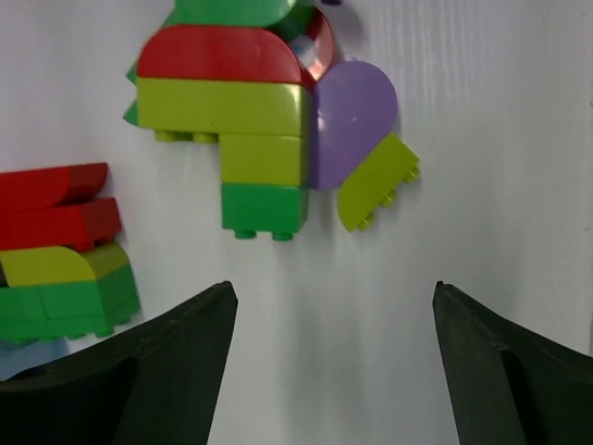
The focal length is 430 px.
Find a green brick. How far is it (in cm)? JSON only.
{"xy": [20, 304], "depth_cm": 21.7}
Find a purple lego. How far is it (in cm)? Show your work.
Pixel: (356, 102)
Endpoints: (352, 170), (358, 61)
Size in the image = sqrt((358 - 352)^2 + (170 - 61)^2) = 109 px
Physical size: about 4.8 cm
Distance from the camera = focal length * physical size / size in the image = 430 * 4.8 / 109 = 18.9 cm
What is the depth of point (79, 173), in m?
0.21
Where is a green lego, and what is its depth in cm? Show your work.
Pixel: (274, 209)
Endpoints: (262, 231), (265, 185)
Size in the image = sqrt((265 - 262)^2 + (231 - 185)^2) = 46 px
Physical size: about 1.8 cm
Distance from the camera = focal length * physical size / size in the image = 430 * 1.8 / 46 = 16.8 cm
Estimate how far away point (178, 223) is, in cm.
23.6
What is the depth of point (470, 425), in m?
0.11
